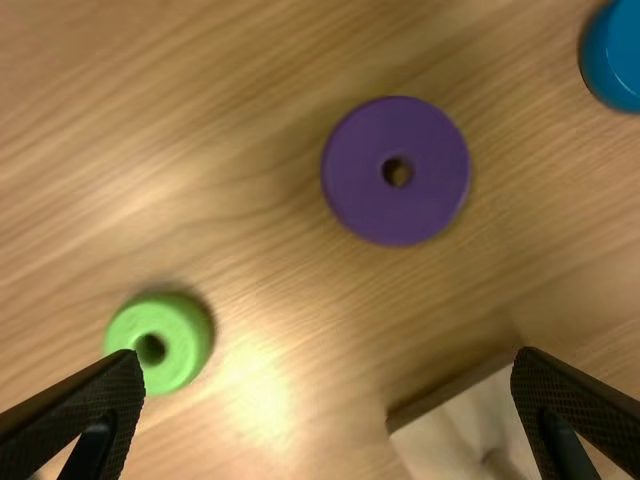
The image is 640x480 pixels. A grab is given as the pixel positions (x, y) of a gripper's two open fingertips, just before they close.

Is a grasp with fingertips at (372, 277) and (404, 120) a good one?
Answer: No

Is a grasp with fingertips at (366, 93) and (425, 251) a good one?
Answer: Yes

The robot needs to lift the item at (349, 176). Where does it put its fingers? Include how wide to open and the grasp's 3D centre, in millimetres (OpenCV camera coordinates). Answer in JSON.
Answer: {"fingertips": [[348, 101], [433, 247]], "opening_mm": 90, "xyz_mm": [36, -34, 208]}

